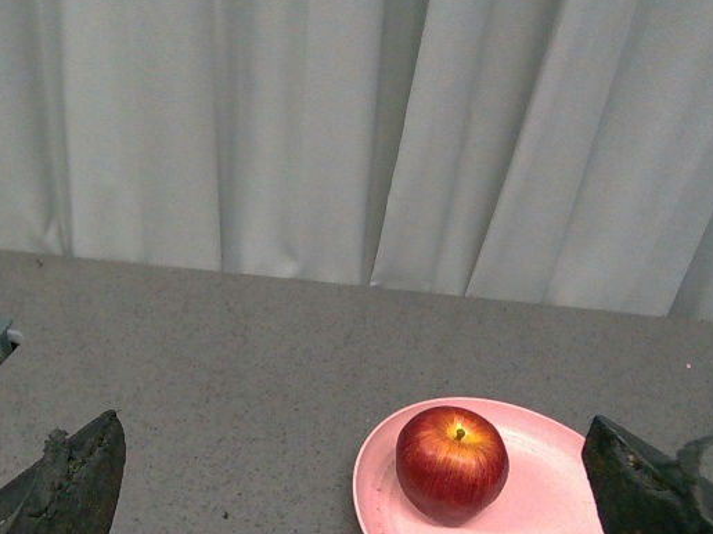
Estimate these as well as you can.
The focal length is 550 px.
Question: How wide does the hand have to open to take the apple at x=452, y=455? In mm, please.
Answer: It measures about 80 millimeters.

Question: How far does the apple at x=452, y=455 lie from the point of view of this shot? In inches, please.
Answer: The apple at x=452, y=455 sits about 15.0 inches away.

